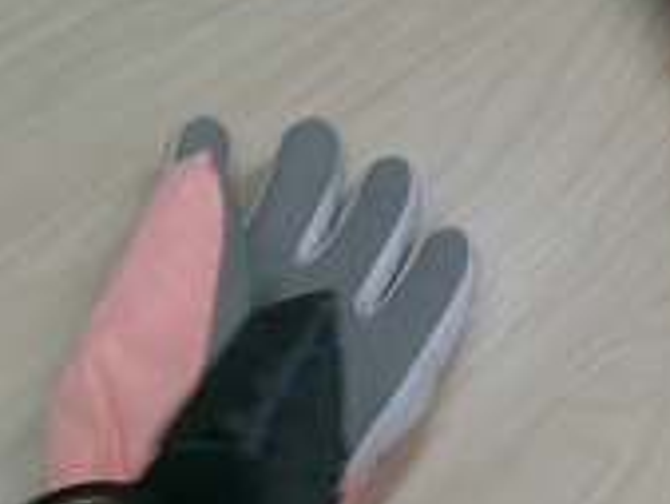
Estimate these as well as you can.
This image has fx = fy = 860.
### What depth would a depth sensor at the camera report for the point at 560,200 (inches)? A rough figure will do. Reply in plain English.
Depth: 13 inches.

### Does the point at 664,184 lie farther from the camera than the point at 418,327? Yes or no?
Yes

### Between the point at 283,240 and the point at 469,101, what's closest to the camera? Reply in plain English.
The point at 283,240, by the look of it.

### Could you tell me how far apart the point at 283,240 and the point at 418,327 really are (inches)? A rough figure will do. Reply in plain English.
approx 2 inches

